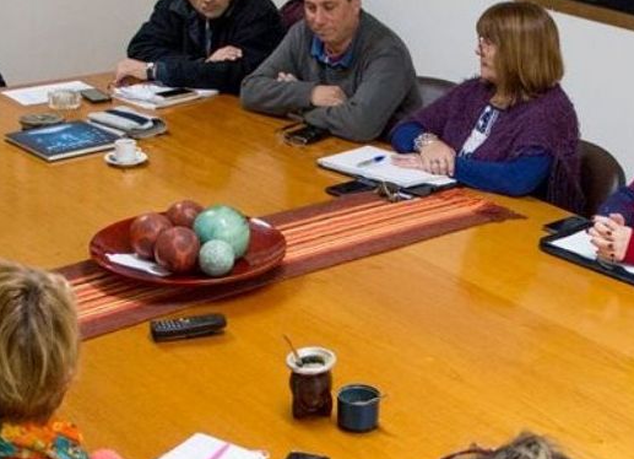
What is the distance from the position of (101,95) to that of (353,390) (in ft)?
7.01

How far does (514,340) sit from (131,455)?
785mm

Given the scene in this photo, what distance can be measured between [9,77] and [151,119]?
178 cm

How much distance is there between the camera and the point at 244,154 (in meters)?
3.17

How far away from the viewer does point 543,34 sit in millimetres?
2938

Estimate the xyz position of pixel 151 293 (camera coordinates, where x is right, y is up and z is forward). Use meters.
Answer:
(-0.34, -0.13, 2.27)

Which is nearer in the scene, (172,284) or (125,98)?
(172,284)

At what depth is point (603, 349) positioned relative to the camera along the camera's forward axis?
6.82ft

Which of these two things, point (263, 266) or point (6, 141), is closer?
point (263, 266)

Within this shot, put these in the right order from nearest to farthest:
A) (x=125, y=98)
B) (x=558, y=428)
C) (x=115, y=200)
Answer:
(x=558, y=428) < (x=115, y=200) < (x=125, y=98)

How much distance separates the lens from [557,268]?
243 centimetres

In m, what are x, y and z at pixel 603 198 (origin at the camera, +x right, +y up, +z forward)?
(0.76, 0.08, 2.92)

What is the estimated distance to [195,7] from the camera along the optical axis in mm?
4071

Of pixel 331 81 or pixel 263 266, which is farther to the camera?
pixel 331 81

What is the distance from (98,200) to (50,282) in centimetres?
133

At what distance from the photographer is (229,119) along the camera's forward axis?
11.5 feet

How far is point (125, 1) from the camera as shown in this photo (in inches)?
204

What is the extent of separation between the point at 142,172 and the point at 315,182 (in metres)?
0.47

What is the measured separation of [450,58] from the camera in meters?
4.52

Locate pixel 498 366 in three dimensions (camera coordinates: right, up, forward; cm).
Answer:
(33, -25, 200)

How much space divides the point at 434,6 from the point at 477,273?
2.37 metres

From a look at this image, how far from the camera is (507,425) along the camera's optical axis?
1807 millimetres

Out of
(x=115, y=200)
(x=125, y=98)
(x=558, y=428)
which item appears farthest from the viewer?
(x=125, y=98)
